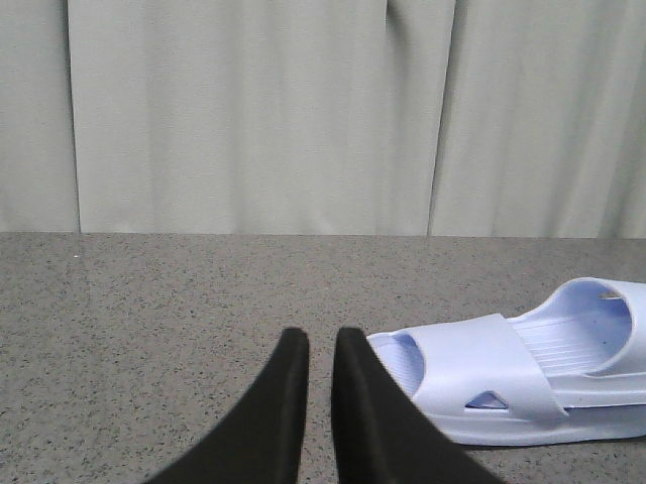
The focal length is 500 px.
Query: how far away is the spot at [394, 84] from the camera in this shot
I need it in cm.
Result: 58.4 cm
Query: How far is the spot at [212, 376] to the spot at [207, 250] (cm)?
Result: 21.9 cm
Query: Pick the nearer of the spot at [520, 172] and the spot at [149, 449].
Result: The spot at [149, 449]
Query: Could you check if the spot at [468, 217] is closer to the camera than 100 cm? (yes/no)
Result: Yes
